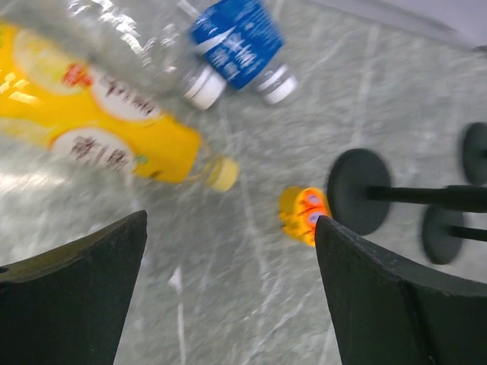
- Judging by the camera view, is the white cap at x=208, y=87 farther away than 6 cm from the gripper's fingertips, straight-line?
[a] No
[b] Yes
- [b] Yes
- In the photo, does the bottle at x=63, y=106 sit to the right or to the left of the fingertips?
[a] right
[b] left
- [b] left
